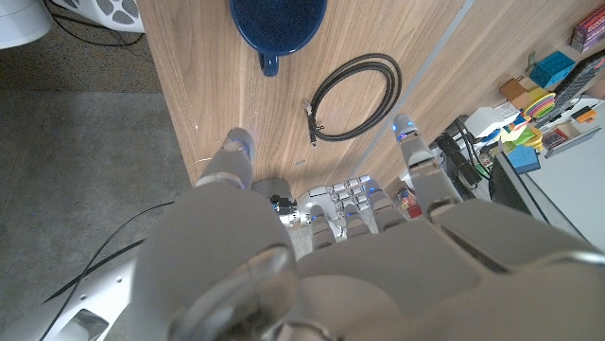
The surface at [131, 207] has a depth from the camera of eighty-nine centimetres.
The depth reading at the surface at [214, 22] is twenty-five centimetres.
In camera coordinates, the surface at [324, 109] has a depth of forty-three centimetres.
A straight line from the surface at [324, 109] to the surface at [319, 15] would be twenty-four centimetres long.
